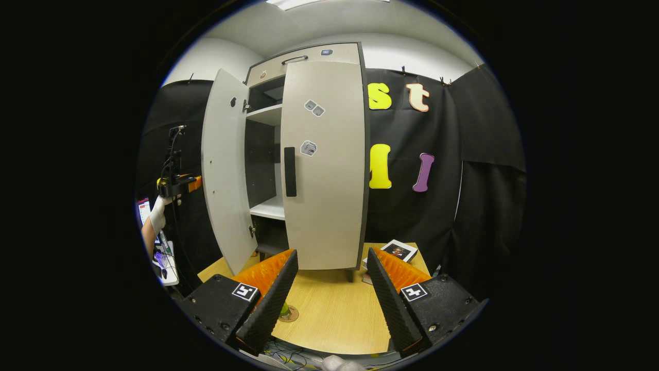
- Depth of the point at (244, 154) from the viewer? Give it in m. Reply in plain English.
- Depth: 0.566 meters.
- How much distance separates the camera from the point at (280, 292)? Give it in m. Reply in plain English.
- 0.088 meters or so.
- Range to the point at (412, 196)? Give it in m. Reply in plain English.
- It's about 0.940 meters away.
- Distance of the point at (410, 159) relative to the point at (381, 205)? Give it in m. Reply in plain English.
- Roughly 0.401 meters.
